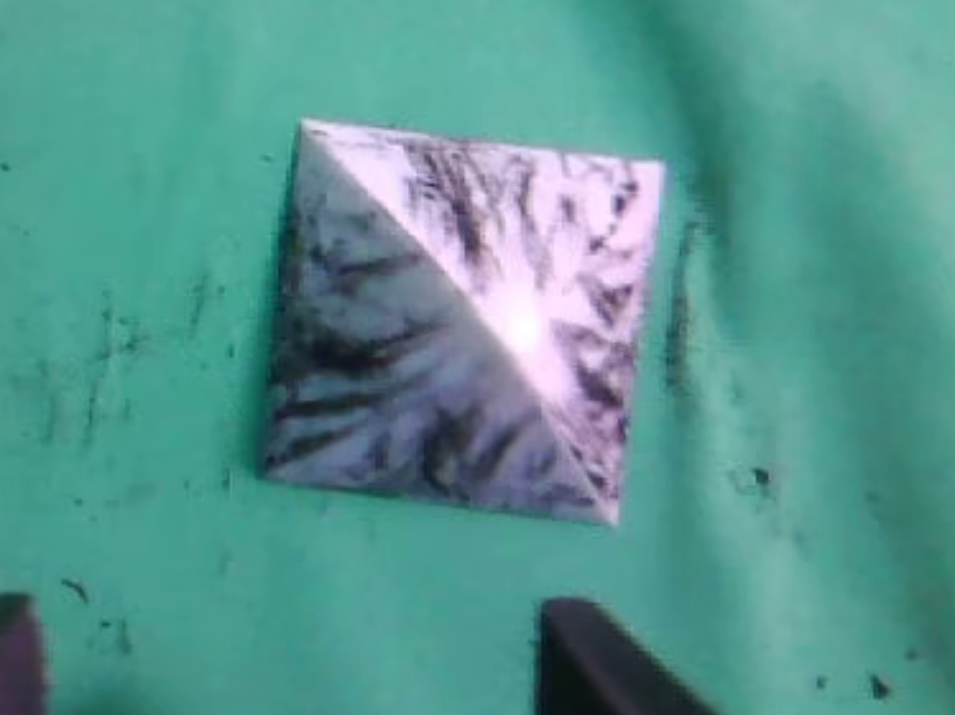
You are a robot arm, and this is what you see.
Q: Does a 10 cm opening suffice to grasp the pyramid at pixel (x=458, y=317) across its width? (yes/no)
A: yes
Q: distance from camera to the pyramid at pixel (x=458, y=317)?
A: about 20.5 cm
